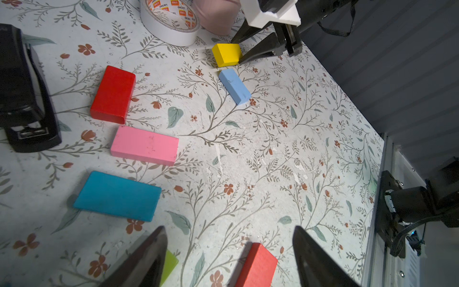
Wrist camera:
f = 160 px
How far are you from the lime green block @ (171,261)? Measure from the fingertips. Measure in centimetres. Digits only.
8.0

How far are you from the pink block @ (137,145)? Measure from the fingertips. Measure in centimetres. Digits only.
12.6

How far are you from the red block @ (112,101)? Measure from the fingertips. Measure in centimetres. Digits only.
17.1

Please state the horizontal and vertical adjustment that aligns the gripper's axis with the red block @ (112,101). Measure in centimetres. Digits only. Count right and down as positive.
[-12.4, -4.9]

